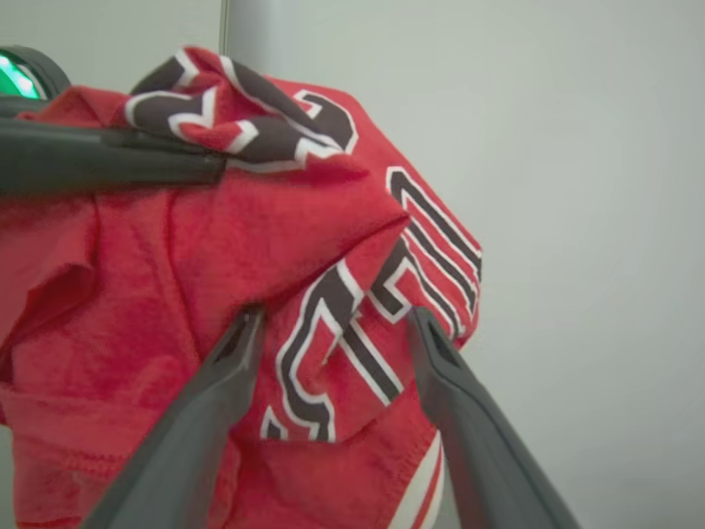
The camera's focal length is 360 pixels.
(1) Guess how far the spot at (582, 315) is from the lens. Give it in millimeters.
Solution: 484
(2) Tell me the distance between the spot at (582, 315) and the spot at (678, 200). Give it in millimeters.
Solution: 171
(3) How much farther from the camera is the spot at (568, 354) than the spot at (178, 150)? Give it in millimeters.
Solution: 396
